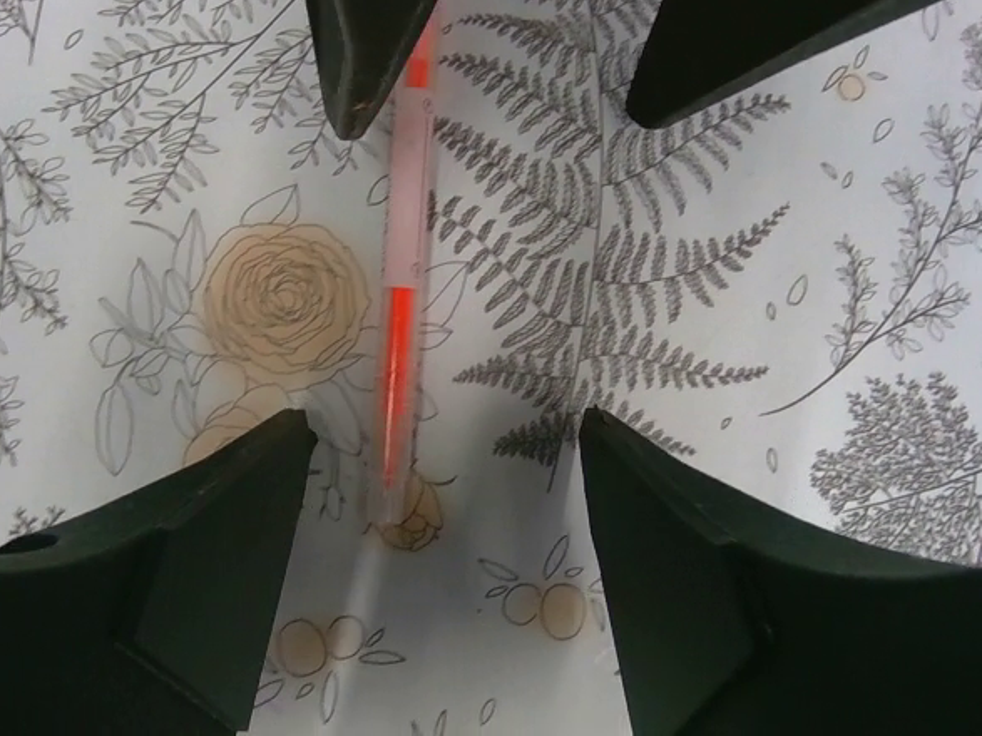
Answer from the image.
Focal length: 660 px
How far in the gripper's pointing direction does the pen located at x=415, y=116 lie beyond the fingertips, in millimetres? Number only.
68
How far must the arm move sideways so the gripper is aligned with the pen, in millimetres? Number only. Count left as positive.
+7
